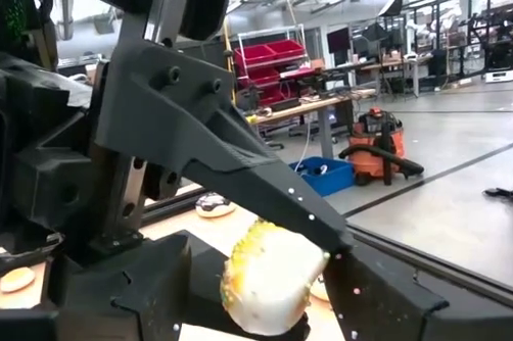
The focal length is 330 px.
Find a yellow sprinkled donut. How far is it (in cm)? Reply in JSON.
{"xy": [269, 278], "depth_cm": 8.8}
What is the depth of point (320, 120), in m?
3.119
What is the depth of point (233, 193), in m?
0.093
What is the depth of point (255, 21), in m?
4.375
